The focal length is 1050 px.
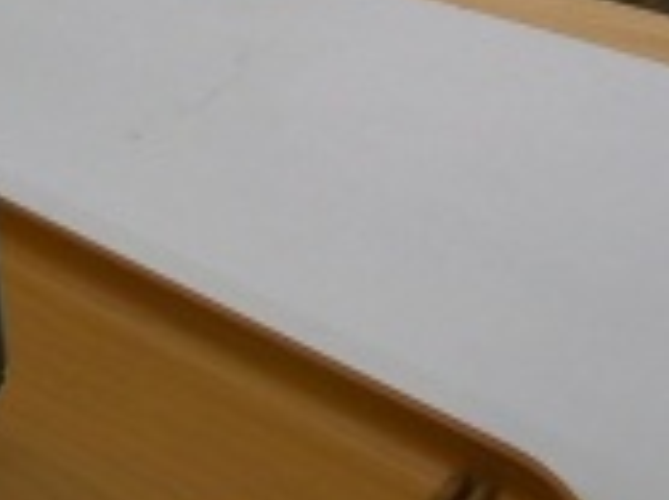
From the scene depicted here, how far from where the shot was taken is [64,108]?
0.381m

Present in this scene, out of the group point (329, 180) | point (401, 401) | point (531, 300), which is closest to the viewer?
point (401, 401)

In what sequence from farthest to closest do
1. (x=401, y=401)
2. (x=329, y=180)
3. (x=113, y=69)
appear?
(x=113, y=69) > (x=329, y=180) > (x=401, y=401)

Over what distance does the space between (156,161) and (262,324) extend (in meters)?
0.106

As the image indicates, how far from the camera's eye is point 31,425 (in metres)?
0.253

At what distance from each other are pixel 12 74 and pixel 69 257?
0.449 ft

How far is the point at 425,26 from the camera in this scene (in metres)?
0.442

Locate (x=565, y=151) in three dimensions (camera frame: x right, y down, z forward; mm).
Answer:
(80, -34, 359)

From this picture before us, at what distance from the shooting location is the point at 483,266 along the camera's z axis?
1.011 ft

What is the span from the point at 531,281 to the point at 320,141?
0.098 m

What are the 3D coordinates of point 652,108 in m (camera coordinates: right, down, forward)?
(0.118, -0.053, 0.384)

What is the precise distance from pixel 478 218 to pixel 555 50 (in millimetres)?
129

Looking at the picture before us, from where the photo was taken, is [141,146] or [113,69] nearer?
[141,146]

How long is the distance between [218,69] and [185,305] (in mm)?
156

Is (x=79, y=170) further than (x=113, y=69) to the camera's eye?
No

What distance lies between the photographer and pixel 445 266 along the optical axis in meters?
0.308

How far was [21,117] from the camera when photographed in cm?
37.6

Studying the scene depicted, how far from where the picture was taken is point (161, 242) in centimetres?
31.5

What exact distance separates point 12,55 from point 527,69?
207 millimetres

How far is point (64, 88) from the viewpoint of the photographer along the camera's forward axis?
0.392m

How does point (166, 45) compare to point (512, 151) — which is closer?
point (512, 151)

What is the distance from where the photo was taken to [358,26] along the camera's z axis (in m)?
0.441

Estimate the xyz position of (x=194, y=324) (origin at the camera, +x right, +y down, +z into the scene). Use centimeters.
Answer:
(-3.6, 1.9, 27.5)
